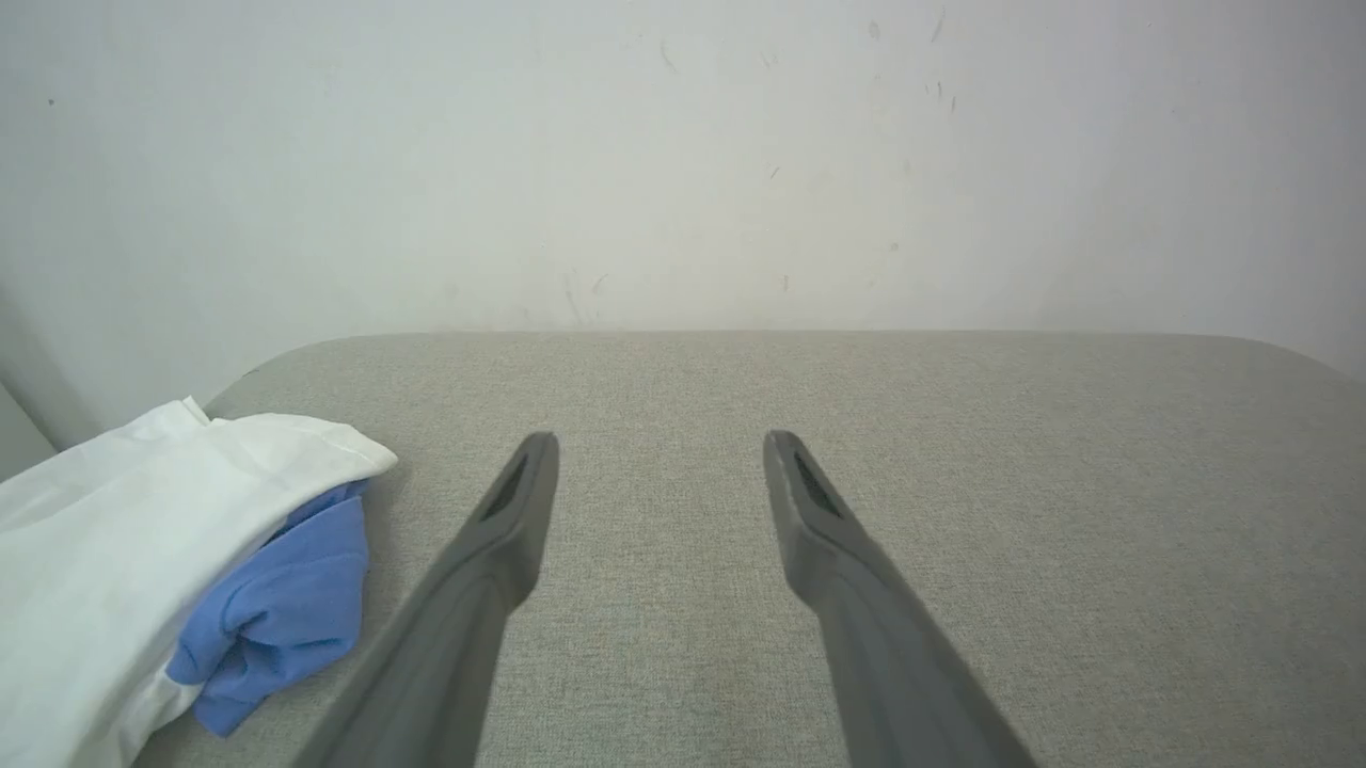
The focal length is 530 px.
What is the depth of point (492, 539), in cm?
7.9
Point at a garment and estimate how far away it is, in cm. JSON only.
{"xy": [144, 510], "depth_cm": 23.7}
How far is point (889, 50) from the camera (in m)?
0.514
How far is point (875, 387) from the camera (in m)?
0.403
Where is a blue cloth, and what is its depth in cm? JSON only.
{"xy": [272, 627], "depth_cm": 19.5}
